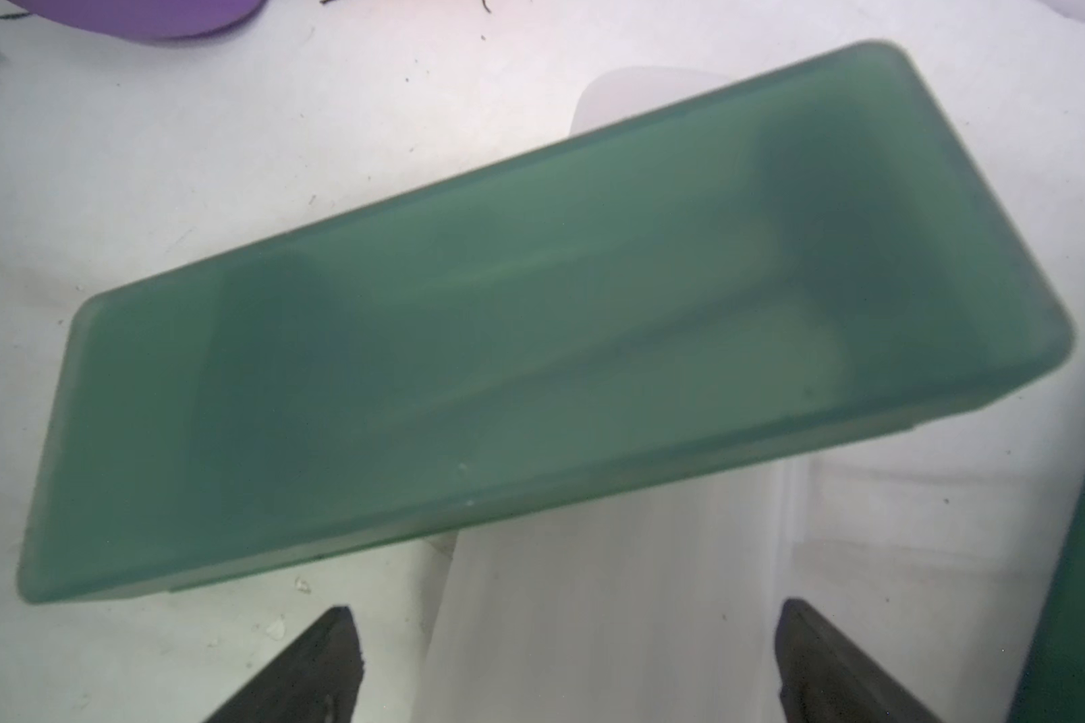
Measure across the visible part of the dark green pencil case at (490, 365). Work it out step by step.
True size ~ 21.6 cm
Edge pixels: (30, 516), (997, 200)
Apparent size = sqrt((997 - 30)**2 + (516 - 200)**2) = 1017 px
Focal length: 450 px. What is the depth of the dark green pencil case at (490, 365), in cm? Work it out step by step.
Distance = focal length * true size / apparent size = 450 * 21.6 / 1017 = 9.6 cm
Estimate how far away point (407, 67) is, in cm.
16.2
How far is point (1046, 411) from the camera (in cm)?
12.4
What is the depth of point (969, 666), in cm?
10.8
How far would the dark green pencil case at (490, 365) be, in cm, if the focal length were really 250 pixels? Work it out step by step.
Distance = focal length * true size / apparent size = 250 * 21.6 / 1017 = 5.3 cm
